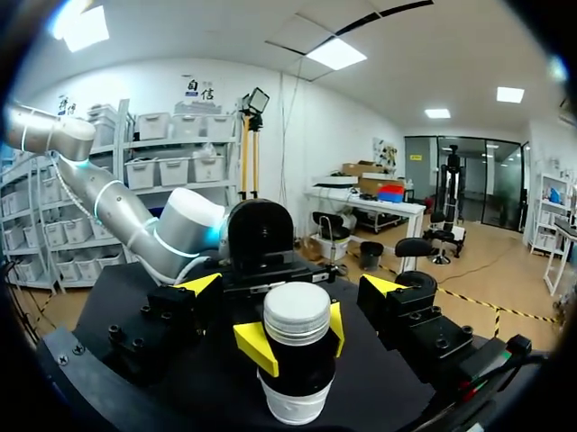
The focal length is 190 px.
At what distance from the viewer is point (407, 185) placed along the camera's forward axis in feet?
11.539

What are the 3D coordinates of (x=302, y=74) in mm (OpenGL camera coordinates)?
(144, 2108, -2321)

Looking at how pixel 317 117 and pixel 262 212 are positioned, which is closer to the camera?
pixel 262 212

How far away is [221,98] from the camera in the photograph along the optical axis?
1901 mm

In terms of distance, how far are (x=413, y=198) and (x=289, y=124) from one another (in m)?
3.438

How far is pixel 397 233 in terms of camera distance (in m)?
3.026

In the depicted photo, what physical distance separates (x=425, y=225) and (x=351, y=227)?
5.776ft

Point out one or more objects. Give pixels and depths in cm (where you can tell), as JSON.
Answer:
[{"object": "bottle", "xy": [294, 378]}, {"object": "cap", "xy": [296, 315], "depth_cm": 9.0}]

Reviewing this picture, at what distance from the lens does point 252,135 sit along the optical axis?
2142 millimetres

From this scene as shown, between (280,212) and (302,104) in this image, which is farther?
(302,104)

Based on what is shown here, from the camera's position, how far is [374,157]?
3.848 meters

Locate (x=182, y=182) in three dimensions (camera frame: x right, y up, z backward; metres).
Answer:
(-0.947, 0.265, -1.422)

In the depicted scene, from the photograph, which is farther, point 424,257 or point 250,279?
point 424,257

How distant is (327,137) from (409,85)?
1.788 meters

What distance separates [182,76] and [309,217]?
2.699 meters

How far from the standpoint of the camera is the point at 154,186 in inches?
50.99

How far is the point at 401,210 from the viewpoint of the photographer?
60.42 inches

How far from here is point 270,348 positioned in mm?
91
